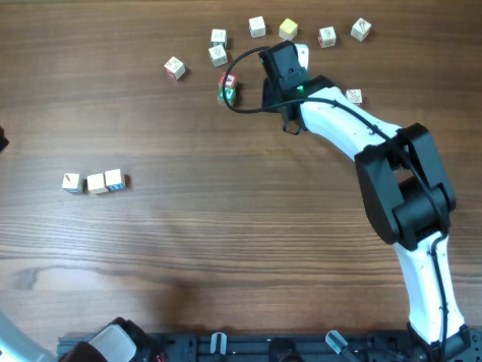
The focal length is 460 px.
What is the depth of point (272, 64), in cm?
77.4
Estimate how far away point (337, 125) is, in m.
0.625
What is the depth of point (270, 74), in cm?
78.5
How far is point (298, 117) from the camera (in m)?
0.727
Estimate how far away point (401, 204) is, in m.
0.549
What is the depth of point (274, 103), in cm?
89.3
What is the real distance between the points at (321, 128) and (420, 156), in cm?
17.1
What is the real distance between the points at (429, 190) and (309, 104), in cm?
21.6
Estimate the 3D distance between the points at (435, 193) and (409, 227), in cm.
5.2
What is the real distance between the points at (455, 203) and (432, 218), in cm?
3.3
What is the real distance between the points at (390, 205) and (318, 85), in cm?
24.6
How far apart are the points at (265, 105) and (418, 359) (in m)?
0.511
